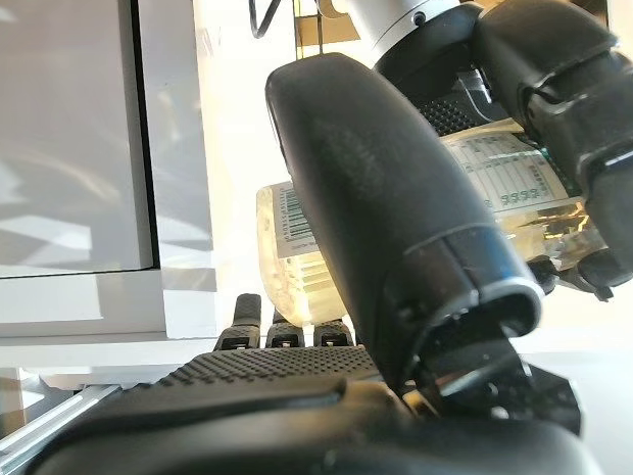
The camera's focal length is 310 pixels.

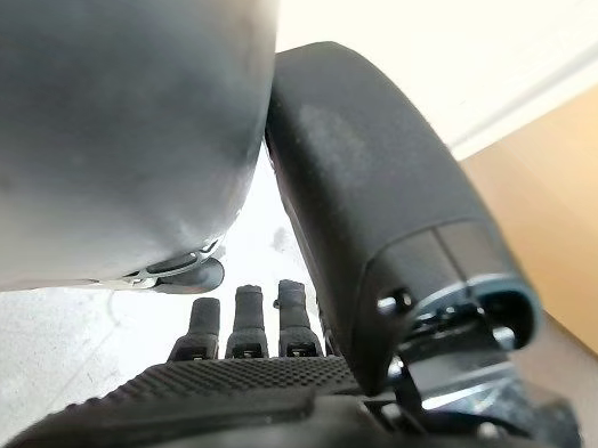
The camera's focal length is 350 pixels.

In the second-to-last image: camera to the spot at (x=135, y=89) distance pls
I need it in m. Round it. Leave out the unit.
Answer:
0.22
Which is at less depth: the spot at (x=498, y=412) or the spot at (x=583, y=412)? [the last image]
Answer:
spot at (x=498, y=412)
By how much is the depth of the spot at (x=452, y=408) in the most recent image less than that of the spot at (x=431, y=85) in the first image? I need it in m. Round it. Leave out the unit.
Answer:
0.11
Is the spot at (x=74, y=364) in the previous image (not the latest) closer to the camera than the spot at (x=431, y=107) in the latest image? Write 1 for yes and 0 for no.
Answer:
1
